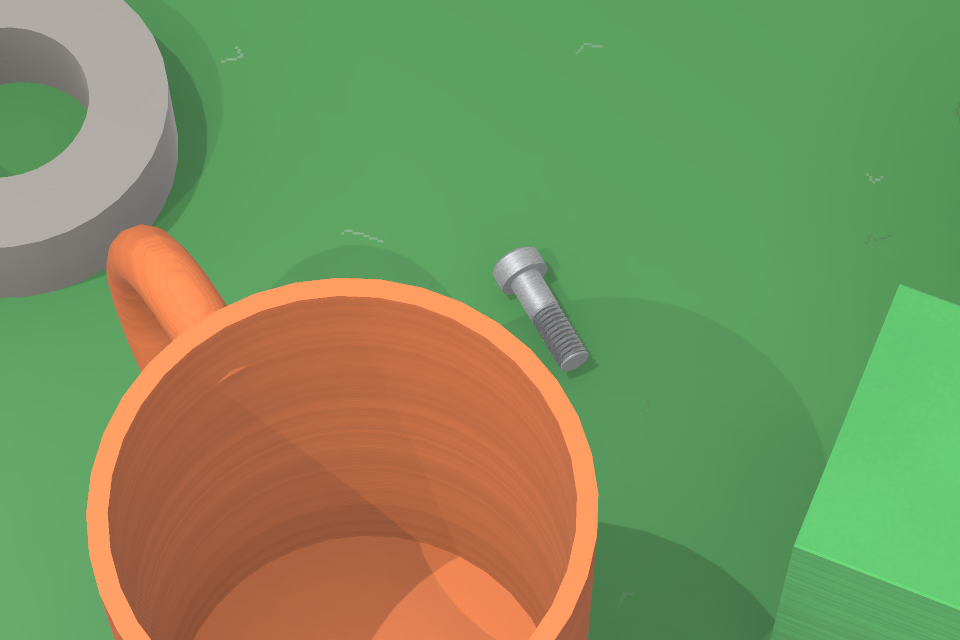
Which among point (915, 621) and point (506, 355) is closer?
point (506, 355)

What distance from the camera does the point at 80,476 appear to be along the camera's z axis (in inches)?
19.82

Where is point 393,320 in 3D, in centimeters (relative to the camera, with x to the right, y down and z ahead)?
(-1.3, 0.0, 41.9)

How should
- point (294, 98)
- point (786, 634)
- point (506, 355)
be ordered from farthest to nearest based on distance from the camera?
point (294, 98) > point (786, 634) > point (506, 355)

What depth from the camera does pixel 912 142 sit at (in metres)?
0.534

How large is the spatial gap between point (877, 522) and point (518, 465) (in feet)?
0.187

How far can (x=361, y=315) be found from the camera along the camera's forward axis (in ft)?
1.374

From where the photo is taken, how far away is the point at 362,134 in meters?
0.535

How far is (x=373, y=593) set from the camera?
1.604ft

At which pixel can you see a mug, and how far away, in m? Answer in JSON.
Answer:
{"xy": [333, 466], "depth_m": 0.466}

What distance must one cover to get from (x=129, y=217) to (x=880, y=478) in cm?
15.1

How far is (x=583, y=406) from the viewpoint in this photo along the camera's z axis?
0.509 metres

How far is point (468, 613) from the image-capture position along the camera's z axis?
487mm

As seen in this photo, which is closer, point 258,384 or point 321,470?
point 258,384

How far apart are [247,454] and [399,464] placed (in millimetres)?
28

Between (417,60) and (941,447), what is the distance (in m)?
0.145

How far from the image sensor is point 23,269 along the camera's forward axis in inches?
20.11

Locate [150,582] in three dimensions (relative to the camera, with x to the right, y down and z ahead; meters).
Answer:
(-0.051, 0.041, 0.442)
